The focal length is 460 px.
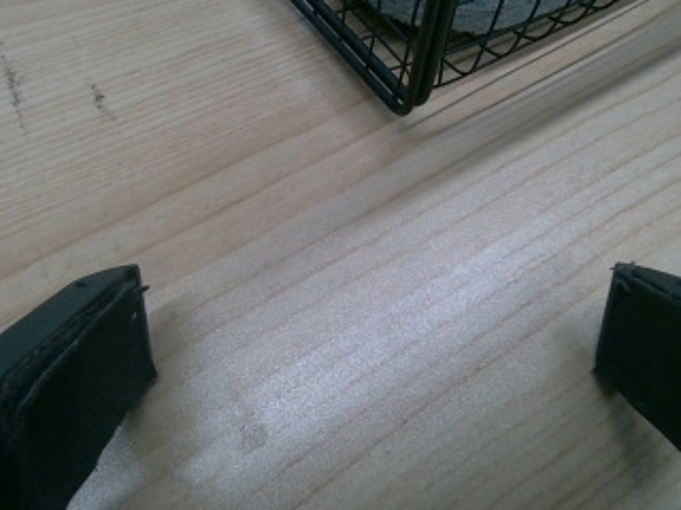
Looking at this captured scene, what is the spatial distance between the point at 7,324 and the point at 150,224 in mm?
37

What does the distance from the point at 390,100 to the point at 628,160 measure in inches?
2.54

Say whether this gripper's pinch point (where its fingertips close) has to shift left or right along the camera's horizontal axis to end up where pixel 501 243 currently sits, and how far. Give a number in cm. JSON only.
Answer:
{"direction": "right", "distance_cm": 3.3}

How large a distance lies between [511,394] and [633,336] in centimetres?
2.6

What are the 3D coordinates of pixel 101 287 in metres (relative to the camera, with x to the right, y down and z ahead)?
(-0.037, 0.005, 0.070)

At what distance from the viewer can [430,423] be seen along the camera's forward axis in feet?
0.303

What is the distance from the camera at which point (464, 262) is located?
0.108m

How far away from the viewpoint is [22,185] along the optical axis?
0.114m

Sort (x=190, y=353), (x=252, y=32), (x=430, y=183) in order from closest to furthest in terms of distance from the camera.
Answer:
(x=190, y=353) < (x=430, y=183) < (x=252, y=32)

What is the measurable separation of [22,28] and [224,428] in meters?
0.139

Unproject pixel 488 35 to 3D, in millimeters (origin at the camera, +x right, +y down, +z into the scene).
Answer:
(41, -61, 130)

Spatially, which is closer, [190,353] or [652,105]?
[190,353]

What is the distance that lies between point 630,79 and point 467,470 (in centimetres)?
12.0

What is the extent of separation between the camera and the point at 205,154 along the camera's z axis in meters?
0.120

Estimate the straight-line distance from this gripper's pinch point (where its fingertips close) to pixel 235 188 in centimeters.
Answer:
4.0

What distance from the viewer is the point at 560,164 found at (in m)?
0.122

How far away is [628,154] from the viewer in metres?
0.124

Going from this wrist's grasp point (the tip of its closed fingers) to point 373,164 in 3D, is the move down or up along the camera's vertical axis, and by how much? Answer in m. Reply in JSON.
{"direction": "up", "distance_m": 0.031}

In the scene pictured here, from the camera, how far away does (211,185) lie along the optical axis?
0.116m

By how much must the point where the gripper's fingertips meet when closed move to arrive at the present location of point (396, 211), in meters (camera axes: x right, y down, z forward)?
(0.008, -0.018, 0.000)

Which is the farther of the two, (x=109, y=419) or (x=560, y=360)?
(x=560, y=360)

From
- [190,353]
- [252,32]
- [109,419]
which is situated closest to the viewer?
[109,419]

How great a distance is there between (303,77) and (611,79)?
0.089m

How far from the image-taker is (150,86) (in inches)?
5.14

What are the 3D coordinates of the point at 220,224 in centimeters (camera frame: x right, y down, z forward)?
(-2.9, -0.7, 11.1)

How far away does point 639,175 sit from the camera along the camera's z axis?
0.121 meters

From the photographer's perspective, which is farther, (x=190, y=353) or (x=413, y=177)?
(x=413, y=177)
